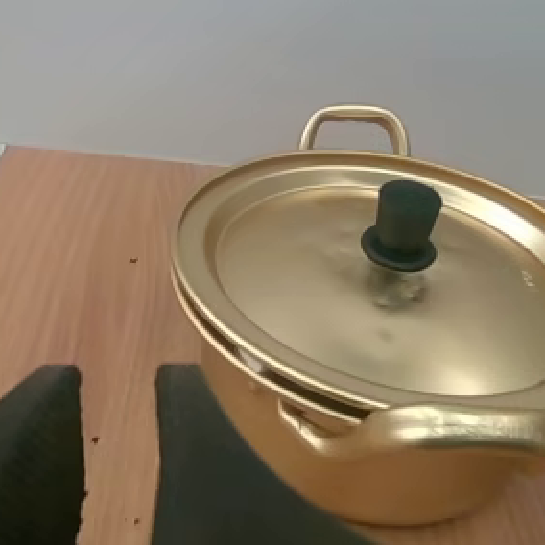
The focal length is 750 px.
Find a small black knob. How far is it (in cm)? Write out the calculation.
Location: (402, 225)
Opposite edges: (393, 269), (415, 181)
Span in the image = √((415 - 393)² + (269 - 181)²) = 91 px
Physical span ≈ 3.3 cm
Distance = focal length × physical span / span in the image = 750 × 3.3 / 91 = 27.2 cm
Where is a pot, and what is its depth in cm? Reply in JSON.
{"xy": [417, 471], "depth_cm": 23.2}
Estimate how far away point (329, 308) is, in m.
0.253
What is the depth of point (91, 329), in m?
0.346
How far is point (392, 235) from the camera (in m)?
0.269
